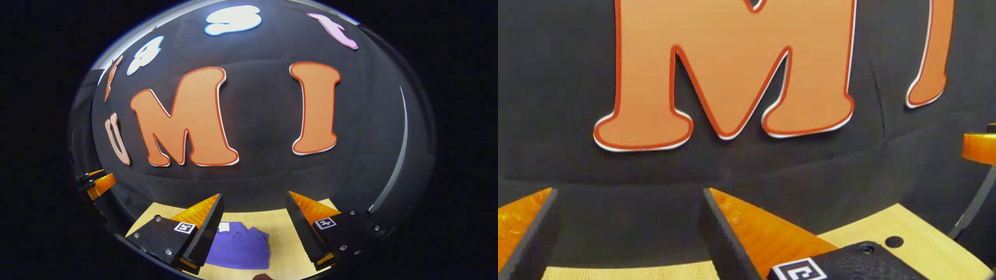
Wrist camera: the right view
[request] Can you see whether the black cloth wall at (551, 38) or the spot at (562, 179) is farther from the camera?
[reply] the spot at (562, 179)
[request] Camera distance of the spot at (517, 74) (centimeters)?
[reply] ~24.6 cm
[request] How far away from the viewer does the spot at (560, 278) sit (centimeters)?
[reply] ~48.3 cm
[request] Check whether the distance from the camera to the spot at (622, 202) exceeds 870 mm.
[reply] no
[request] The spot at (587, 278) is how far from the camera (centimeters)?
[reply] ~50.6 cm
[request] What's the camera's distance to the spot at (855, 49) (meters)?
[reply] ~0.403 m
